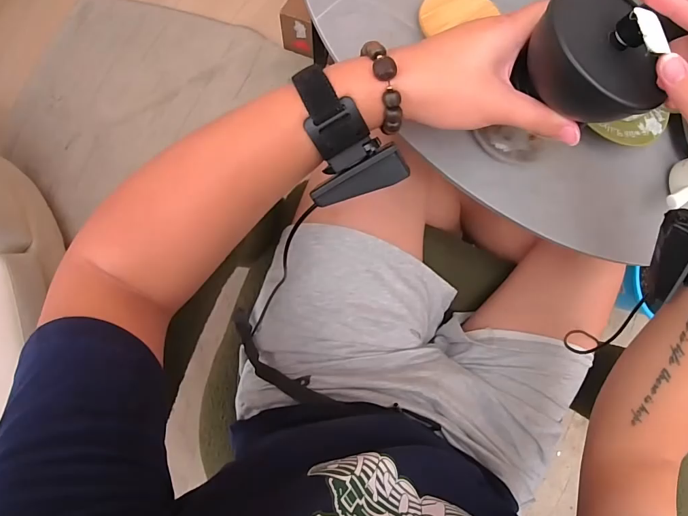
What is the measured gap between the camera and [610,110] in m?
0.216

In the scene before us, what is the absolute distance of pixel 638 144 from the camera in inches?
13.15

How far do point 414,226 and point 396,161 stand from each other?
26.7 centimetres

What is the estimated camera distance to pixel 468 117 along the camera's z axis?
0.830 ft

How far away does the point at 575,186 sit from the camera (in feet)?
1.153

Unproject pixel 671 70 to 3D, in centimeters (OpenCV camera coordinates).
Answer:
(16.1, -10.3, 15.0)

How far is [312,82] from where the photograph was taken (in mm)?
251

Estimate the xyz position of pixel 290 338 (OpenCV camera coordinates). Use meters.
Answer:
(-0.066, 0.095, 0.494)

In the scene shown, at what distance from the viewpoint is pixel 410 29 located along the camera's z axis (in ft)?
1.183

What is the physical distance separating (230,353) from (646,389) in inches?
21.01

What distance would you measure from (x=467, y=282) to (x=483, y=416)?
0.710ft

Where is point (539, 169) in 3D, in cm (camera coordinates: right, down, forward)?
(17.9, -8.5, 35.3)

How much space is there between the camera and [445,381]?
0.493m

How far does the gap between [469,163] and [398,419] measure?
0.958 feet

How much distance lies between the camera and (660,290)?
0.240 meters

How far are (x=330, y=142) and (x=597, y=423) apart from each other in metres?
0.336

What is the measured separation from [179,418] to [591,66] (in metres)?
1.058

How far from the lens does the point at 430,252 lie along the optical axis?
2.161 ft
